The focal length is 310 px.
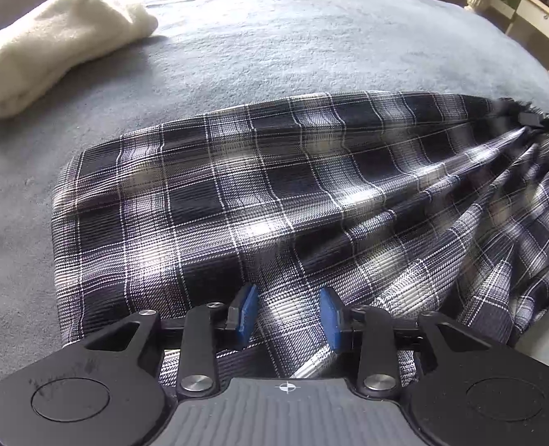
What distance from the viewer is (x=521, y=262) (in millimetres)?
174

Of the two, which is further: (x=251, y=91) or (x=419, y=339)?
(x=251, y=91)

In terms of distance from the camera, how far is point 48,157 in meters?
0.21

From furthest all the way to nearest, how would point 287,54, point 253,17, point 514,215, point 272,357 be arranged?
1. point 253,17
2. point 287,54
3. point 514,215
4. point 272,357

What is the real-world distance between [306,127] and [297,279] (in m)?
0.11

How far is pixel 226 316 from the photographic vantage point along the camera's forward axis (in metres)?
0.10

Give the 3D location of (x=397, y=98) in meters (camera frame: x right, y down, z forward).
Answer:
(0.105, -0.107, 0.235)

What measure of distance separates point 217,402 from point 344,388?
0.091 ft

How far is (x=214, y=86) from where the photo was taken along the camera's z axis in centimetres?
25.8

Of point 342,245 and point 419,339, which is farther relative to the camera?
point 342,245

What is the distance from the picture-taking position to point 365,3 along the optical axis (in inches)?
17.68

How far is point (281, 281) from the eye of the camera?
0.16 meters

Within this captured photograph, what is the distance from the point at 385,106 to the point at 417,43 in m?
0.25

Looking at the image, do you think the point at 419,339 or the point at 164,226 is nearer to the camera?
the point at 419,339

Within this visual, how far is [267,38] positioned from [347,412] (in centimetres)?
37.4

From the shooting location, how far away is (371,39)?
0.35 meters

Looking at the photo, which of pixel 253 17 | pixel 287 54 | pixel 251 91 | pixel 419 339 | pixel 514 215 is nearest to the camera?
pixel 419 339

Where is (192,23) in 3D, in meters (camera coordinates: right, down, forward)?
(-0.112, -0.264, 0.339)

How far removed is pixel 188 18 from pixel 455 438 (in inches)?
18.71

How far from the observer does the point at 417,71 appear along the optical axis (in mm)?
316

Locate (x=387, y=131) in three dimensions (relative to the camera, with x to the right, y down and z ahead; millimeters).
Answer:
(86, -70, 219)

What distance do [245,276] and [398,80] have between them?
276 mm

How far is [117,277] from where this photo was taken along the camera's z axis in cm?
15.3
